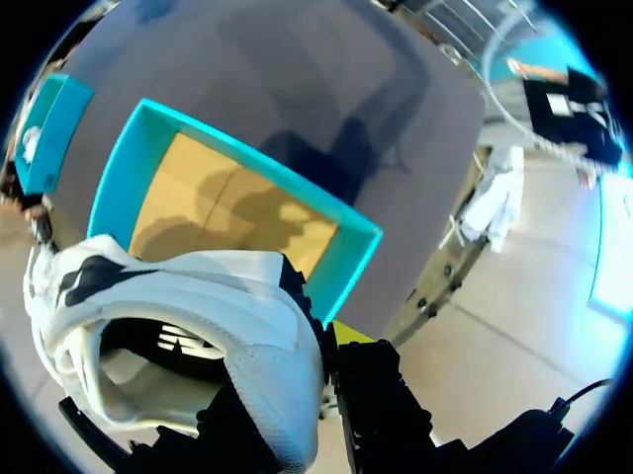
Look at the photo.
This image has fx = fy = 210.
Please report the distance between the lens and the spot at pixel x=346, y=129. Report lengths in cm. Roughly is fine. 35
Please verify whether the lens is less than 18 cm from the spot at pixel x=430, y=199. no
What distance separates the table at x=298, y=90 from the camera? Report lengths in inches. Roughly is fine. 13
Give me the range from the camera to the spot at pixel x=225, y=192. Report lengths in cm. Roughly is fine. 33
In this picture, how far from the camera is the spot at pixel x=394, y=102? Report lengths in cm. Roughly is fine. 35
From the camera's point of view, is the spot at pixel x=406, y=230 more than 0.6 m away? no
